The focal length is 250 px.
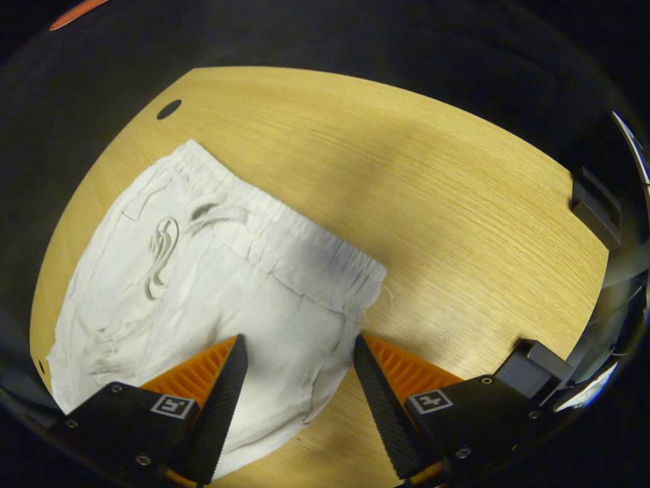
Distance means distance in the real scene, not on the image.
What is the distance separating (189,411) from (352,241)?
0.148 m

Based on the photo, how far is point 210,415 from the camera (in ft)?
0.208

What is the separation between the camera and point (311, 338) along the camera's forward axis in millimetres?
143

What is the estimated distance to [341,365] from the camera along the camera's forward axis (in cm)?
14.1

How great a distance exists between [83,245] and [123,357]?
8.90 inches

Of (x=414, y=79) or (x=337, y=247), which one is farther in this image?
(x=414, y=79)

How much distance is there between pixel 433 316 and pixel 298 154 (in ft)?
0.608

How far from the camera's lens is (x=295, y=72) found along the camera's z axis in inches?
10.58

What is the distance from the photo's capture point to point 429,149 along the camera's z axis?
18.6cm

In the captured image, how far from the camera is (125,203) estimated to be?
0.220 meters

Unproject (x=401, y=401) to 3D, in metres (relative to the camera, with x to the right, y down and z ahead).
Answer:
(0.032, 0.068, 0.072)

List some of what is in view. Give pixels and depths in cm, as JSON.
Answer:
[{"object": "trousers", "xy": [199, 279], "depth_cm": 16.1}, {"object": "table", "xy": [452, 209], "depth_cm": 16.5}]

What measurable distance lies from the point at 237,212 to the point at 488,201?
0.655 feet

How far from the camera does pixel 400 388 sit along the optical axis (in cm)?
8.3

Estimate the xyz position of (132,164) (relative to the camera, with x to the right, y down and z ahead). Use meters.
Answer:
(-0.288, -0.138, 0.267)

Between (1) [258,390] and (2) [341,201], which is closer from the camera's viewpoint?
(1) [258,390]

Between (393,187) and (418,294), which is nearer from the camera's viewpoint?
(418,294)

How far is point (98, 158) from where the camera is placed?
31.7 cm
